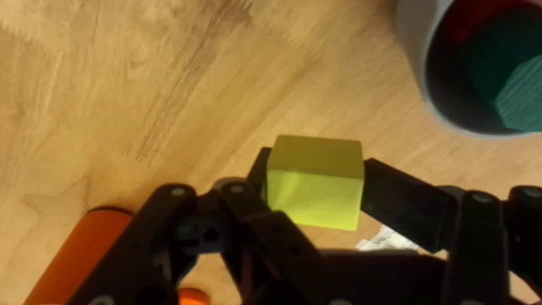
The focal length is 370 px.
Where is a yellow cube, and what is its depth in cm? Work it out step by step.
Pixel: (314, 201)
Edges: (266, 174), (363, 187)
Apparent size = √((363 − 266)² + (187 − 174)²) = 98 px
Real size ≈ 3.5 cm
Depth = focal length × real size ÷ apparent size = 370 × 3.5 ÷ 98 = 13.2 cm
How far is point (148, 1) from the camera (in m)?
0.191
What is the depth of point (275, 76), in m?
0.215
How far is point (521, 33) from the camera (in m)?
0.145
